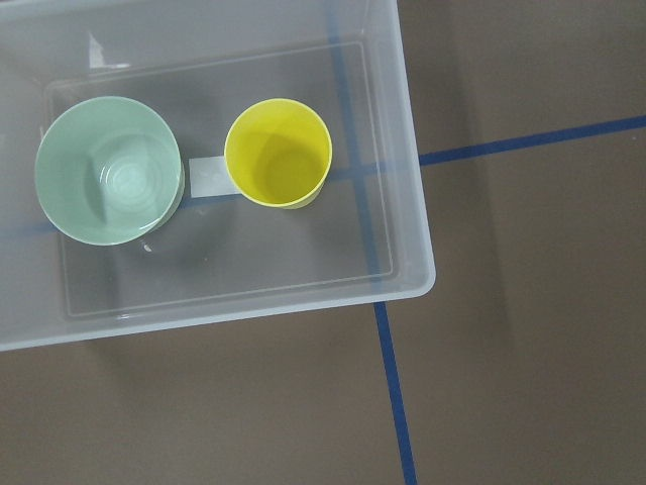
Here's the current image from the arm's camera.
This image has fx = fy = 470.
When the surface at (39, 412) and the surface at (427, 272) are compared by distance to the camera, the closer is the surface at (427, 272).
